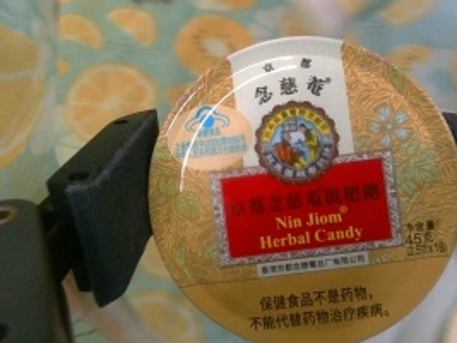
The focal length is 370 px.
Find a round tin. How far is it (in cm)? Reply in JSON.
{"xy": [305, 184], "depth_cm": 7.5}
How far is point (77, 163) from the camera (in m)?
0.07
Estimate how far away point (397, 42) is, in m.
0.23
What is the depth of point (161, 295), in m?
0.18
